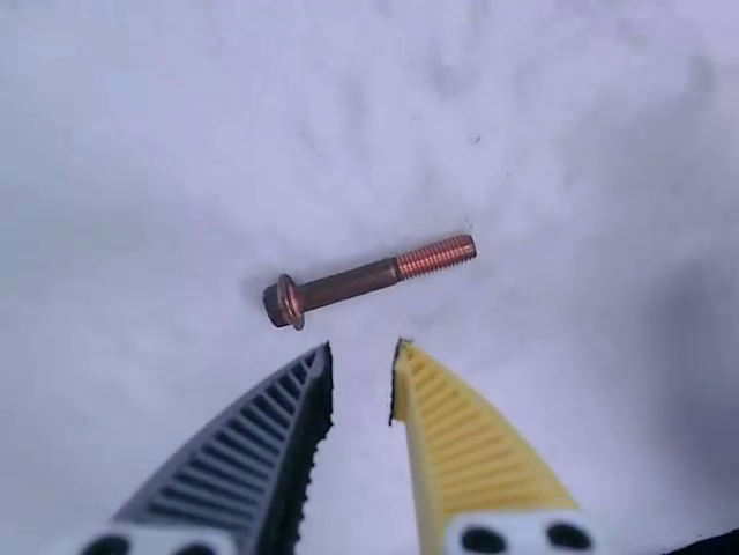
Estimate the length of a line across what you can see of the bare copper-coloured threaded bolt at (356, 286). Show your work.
Physical span: about 7.4 cm
Endpoints: (265, 307), (465, 262)
Span in pixels = sqrt((465 - 265)^2 + (307 - 262)^2) = 205 px
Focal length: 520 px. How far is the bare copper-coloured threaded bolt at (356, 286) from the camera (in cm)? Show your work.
Distance = focal length * physical span / span in pixels = 520 * 7.4 / 205 = 18.8 cm
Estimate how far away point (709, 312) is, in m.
0.21
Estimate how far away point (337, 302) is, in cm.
19.1
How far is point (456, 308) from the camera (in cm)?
20.1
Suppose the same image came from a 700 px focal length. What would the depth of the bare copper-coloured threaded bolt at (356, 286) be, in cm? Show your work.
Distance = focal length * physical span / span in pixels = 700 * 7.4 / 205 = 25.3 cm
